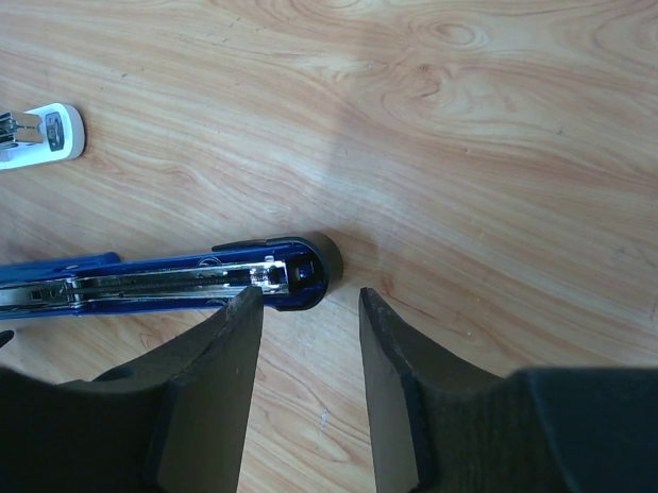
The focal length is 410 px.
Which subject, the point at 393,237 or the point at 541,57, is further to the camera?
the point at 393,237

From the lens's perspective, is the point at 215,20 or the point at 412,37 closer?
the point at 412,37

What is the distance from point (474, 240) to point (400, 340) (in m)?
0.067

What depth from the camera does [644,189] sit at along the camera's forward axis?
0.403ft

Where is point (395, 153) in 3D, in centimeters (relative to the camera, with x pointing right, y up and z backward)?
(2.5, 3.5, -15.4)

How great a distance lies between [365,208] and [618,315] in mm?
92

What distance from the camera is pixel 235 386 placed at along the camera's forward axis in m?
0.104

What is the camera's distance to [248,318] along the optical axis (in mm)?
119

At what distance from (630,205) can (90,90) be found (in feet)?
0.822

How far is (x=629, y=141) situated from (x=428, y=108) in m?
0.062

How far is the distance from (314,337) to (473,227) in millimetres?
81

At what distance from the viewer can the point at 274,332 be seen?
0.619 feet

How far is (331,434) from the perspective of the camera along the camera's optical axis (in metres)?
0.183

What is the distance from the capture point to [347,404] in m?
0.177

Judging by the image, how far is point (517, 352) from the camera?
0.145 meters

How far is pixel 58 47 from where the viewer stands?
0.227m

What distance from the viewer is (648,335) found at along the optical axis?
0.418 feet

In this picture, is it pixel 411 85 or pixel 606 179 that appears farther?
pixel 411 85

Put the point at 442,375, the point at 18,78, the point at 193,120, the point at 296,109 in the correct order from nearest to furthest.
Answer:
the point at 442,375, the point at 296,109, the point at 193,120, the point at 18,78

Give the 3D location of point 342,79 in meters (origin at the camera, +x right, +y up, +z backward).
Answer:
(0.005, 0.065, -0.159)

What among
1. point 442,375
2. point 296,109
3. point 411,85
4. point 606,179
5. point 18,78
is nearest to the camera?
point 442,375

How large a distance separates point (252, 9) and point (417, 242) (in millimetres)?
119

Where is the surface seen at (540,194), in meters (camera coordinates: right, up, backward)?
(0.070, 0.017, -0.135)
